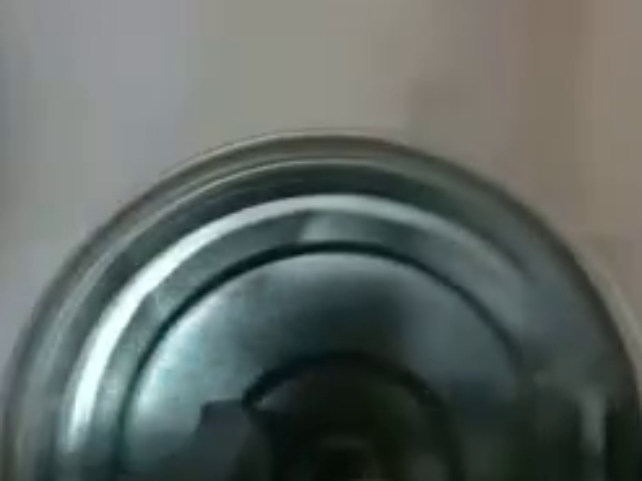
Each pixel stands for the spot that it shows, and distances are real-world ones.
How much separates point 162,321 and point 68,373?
1.7cm

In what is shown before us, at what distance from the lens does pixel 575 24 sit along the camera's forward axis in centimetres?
15.8

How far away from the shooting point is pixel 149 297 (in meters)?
0.13

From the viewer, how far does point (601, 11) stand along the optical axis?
15.9 cm

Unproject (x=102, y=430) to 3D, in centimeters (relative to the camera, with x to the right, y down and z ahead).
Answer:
(-3.4, 3.0, 13.1)

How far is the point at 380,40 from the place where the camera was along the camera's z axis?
0.509 feet

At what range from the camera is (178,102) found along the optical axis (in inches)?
5.96

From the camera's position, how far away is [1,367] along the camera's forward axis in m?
0.14

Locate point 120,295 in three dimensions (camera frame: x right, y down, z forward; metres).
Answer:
(-0.031, 0.009, 0.134)

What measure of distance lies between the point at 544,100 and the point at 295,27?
0.05 m

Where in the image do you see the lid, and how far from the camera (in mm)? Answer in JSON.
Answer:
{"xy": [326, 349], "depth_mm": 133}

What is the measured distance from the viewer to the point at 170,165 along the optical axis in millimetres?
150

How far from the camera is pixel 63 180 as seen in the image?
14.8 cm

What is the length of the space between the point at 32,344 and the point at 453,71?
87mm

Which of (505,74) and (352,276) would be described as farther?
(505,74)

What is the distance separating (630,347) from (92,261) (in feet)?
0.31
